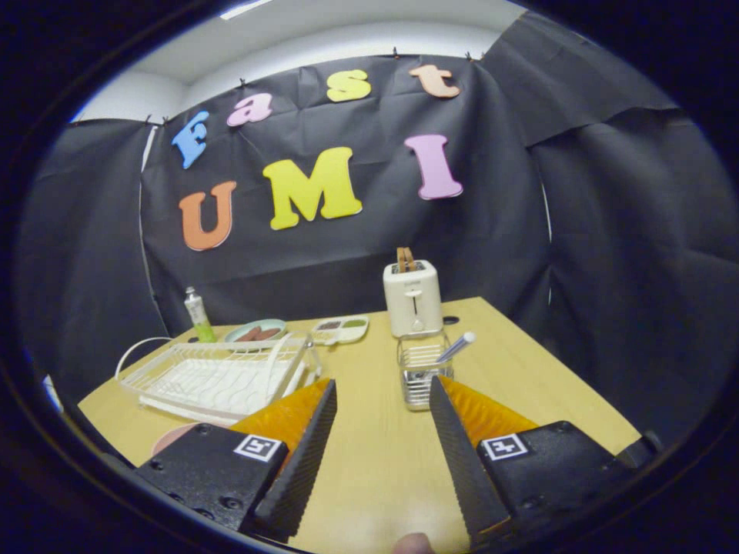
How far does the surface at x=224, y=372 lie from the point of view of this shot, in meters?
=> Close to 0.434 m.
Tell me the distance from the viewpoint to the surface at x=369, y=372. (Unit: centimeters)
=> About 41.0 cm from the camera.
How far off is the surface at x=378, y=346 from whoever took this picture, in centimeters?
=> I'd say 51.6 cm.
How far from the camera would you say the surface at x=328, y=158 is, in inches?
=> I'd estimate 31.5 in.
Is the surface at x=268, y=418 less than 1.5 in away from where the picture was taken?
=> no
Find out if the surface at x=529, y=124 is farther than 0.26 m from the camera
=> yes
